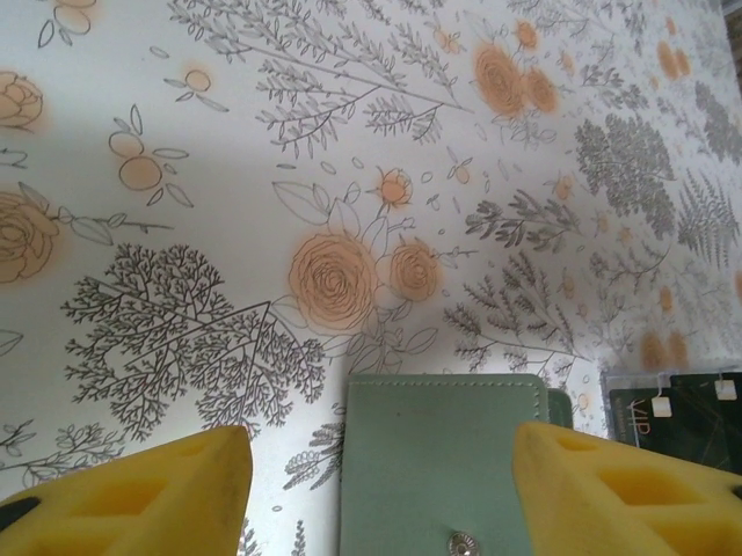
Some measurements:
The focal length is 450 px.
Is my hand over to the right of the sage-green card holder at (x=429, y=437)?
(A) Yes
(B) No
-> (B) No
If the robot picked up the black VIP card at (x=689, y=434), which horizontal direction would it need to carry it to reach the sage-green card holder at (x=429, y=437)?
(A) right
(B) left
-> (B) left
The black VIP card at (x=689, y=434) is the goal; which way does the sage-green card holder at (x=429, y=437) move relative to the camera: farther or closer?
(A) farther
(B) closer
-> (A) farther
